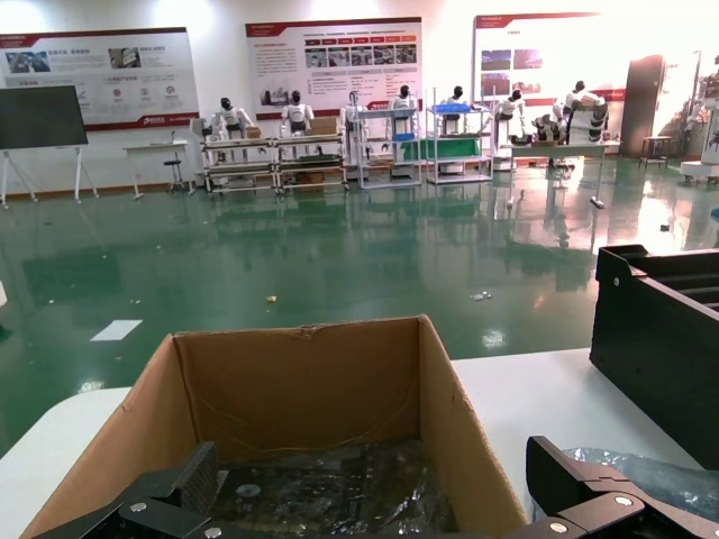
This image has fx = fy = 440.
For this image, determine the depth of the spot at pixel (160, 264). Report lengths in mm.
Around 3775 millimeters
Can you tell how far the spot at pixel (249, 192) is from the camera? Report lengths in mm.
Around 6422 millimeters
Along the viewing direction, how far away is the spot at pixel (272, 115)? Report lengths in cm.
Around 649.2 centimeters
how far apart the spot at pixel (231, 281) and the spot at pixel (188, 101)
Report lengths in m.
Around 4.081 meters
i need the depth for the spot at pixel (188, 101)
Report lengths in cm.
Around 624.9 centimeters
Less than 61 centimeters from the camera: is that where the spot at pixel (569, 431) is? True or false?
True
